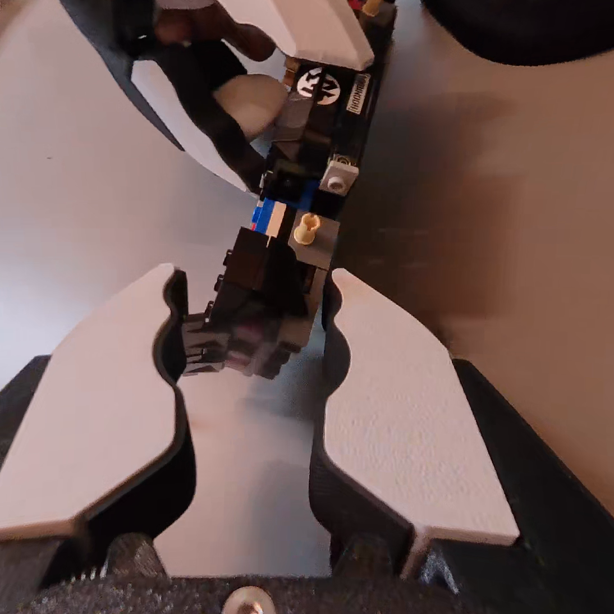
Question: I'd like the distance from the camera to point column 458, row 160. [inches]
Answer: Approximately 8.4 inches.

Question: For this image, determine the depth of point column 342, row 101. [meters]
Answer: Approximately 0.138 meters.

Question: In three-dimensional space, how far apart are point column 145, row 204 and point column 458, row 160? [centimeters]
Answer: Approximately 16.0 centimeters.

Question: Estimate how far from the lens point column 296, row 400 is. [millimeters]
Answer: Approximately 174 millimeters.

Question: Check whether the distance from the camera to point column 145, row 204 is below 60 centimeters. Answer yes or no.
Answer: Yes.

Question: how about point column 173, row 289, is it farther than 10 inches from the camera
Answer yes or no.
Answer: No.

